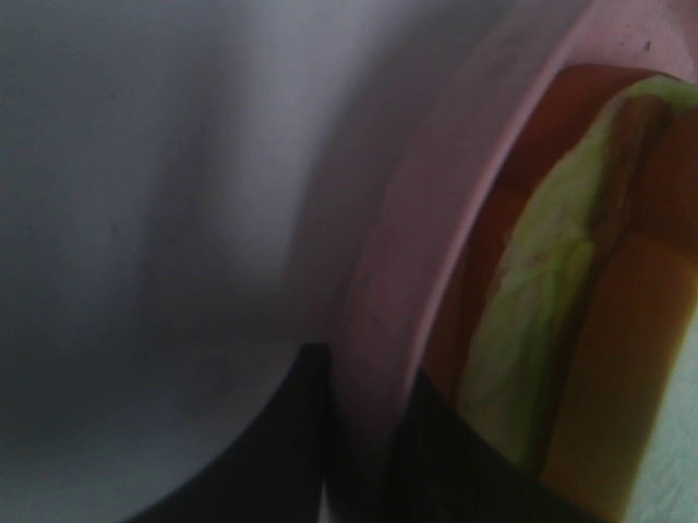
Pixel x=216, y=353 nearer to the lens than pixel x=636, y=467? (Y/N) -> N
What is the distance between the camera and the sandwich located at x=566, y=294? (Unit: centimeters) Answer in a sentence. -> It's roughly 11.2 cm from the lens.
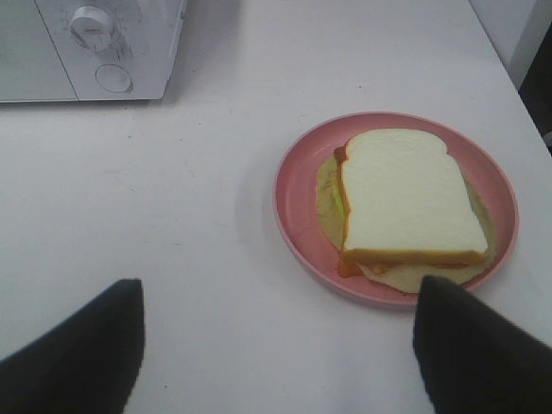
Pixel x=90, y=377 nearer to the lens than pixel x=368, y=379? (Y/N) -> Y
What is the distance between the camera and the round pink plate located at x=299, y=182? (Unit: centimeters) Answer in a sentence. -> It's roughly 43.3 cm from the lens.
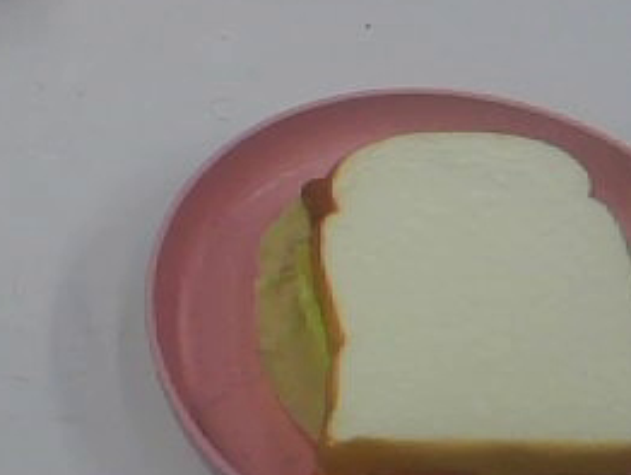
What is the distance between the camera and the plate located at x=213, y=321? (Unit: centimeters) Answer in a sentence. -> It's roughly 42.0 cm from the lens.
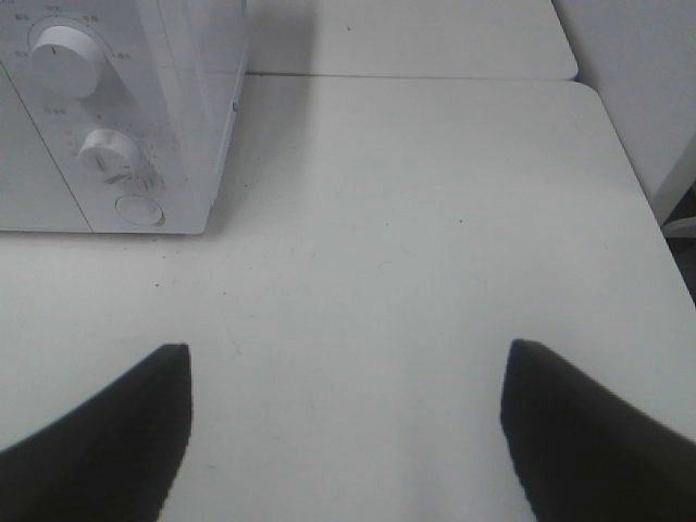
What is the distance between the camera and pixel x=375, y=94? (Unit: centimeters) Answer in a sentence. -> It's roughly 59.4 cm from the lens.
